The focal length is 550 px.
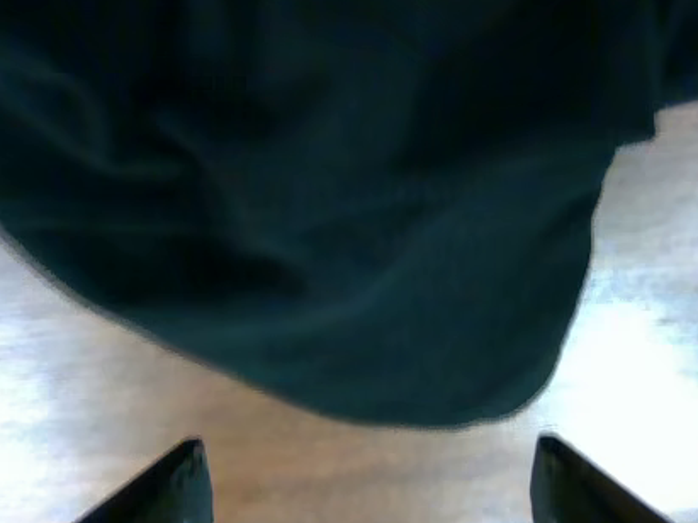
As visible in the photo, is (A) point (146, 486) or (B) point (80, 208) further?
(B) point (80, 208)

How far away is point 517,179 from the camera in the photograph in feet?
0.466

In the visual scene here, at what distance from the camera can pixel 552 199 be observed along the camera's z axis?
150mm

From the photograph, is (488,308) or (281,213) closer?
(281,213)

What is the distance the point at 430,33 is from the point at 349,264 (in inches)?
2.47

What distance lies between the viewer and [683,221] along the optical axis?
0.192 metres

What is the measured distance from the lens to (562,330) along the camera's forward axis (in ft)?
0.587

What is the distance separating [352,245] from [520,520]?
171mm

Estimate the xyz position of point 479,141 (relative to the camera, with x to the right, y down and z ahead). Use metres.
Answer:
(0.034, -0.031, 0.140)

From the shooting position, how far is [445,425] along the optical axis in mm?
187

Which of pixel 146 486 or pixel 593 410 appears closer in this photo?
pixel 146 486

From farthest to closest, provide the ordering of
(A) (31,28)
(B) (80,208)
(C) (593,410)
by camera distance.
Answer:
(C) (593,410) → (B) (80,208) → (A) (31,28)

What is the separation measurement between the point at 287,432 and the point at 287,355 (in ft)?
0.192

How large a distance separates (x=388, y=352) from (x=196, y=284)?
6.0cm

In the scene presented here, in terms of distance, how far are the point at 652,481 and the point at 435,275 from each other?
16.9cm

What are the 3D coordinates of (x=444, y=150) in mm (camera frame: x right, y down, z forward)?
(25, -28, 141)

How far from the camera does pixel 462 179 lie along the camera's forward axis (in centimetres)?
14.1

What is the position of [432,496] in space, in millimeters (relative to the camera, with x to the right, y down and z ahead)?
(36, 100, 231)

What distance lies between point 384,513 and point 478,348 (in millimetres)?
103

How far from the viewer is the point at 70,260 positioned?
0.154 metres

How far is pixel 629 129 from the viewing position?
0.137m

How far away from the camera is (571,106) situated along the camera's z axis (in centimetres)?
13.7

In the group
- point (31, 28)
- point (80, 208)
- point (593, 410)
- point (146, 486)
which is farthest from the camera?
point (593, 410)
